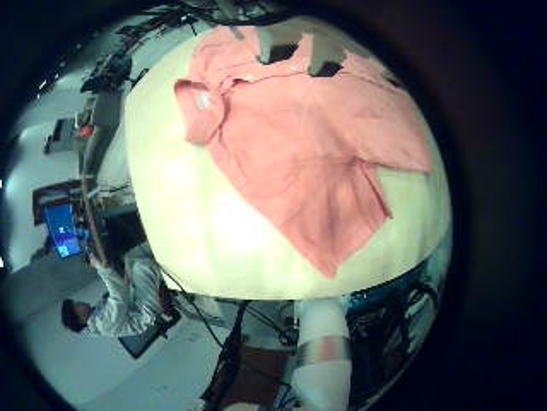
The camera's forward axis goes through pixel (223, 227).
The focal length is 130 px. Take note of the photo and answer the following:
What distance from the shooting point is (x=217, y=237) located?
0.239 metres

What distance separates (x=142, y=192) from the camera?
0.316 m

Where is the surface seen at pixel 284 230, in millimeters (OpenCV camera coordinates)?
(92, 4, 181)

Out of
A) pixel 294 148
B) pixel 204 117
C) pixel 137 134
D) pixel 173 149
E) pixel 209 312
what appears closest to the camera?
pixel 294 148

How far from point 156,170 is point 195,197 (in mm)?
138

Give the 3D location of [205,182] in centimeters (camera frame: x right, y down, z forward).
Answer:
(-3.1, -8.1, 21.9)

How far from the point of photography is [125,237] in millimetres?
1524

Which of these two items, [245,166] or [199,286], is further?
[199,286]

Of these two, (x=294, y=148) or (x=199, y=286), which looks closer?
(x=294, y=148)

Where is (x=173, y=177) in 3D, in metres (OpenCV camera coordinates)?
(-0.106, -0.108, 0.250)

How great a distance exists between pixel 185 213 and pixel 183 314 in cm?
203.5

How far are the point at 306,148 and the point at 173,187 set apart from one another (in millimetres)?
253

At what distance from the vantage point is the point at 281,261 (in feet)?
0.646

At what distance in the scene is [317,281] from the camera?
0.579 ft

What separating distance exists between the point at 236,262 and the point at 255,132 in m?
0.221

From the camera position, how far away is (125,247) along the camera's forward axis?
150.0cm

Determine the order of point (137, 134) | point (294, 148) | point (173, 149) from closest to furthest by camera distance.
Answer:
point (294, 148) < point (173, 149) < point (137, 134)

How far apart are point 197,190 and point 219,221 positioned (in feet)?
0.237

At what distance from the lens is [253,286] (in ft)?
0.766

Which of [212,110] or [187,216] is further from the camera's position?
[187,216]

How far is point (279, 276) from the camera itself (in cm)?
20.4

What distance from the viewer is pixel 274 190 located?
6.90 inches

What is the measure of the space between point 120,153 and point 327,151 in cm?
264.9
